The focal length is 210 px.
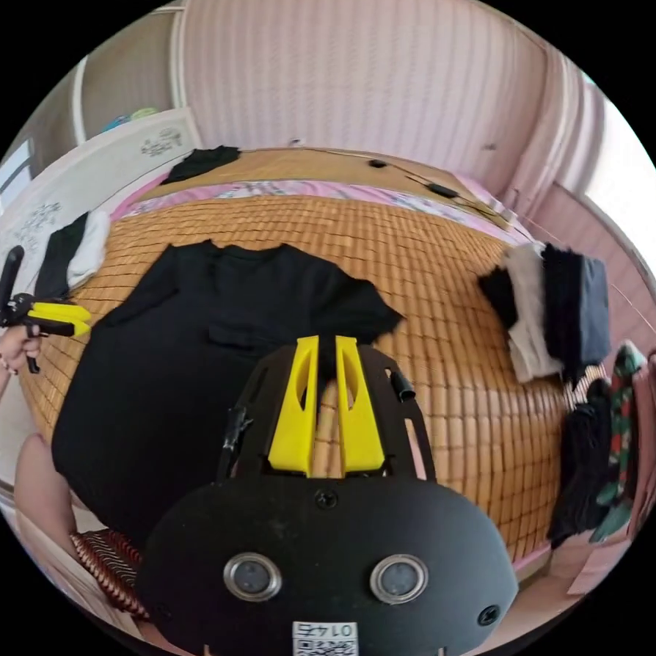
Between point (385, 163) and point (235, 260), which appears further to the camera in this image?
point (385, 163)

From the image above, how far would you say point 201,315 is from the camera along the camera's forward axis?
0.301m

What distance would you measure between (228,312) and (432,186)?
991 millimetres

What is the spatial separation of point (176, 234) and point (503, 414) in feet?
2.776

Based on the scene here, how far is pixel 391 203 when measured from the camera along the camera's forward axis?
595 mm

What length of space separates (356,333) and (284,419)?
235mm

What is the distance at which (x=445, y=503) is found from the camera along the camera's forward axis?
0.037m

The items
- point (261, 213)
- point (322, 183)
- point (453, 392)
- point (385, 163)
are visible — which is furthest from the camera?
point (385, 163)

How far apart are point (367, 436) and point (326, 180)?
0.886 meters

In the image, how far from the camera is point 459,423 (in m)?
0.222

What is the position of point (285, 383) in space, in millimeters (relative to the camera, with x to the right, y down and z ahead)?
(-18, 23, 83)

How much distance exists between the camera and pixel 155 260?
36.8cm

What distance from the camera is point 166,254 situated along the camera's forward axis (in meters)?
0.381

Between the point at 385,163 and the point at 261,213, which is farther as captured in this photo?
the point at 385,163

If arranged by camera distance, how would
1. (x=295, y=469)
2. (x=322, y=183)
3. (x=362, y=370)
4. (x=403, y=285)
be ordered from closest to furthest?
(x=295, y=469), (x=362, y=370), (x=403, y=285), (x=322, y=183)

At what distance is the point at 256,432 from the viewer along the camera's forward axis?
63mm

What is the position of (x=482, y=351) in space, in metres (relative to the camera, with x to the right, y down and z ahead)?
(0.263, 0.036, 0.289)

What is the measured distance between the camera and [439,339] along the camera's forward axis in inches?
11.85

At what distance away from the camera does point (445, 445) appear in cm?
20.7

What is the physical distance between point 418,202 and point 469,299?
48.5 cm

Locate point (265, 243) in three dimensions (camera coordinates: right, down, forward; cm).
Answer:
(-13.7, -18.6, 42.2)

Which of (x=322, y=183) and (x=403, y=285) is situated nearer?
(x=403, y=285)

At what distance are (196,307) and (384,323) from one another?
0.316 metres
